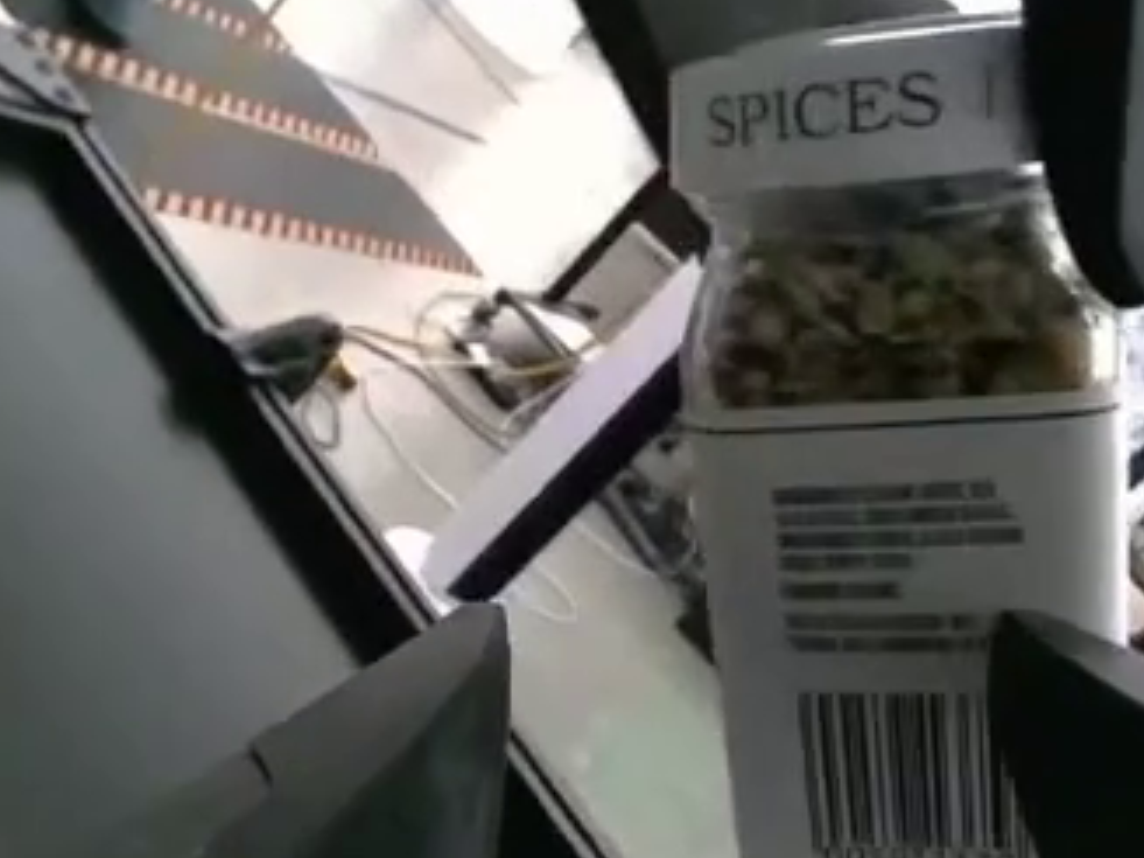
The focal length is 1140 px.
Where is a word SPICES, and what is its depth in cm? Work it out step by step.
Pixel: (879, 120)
Endpoints: (708, 122), (937, 98)
Size in the image = √((937 - 708)² + (122 - 98)²) = 230 px
True size ≈ 2.2 cm
Distance from the camera = focal length × true size / size in the image = 1140 × 2.2 / 230 = 10.9 cm
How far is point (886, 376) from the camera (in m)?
0.11
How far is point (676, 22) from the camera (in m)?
0.13
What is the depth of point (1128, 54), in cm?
9.1
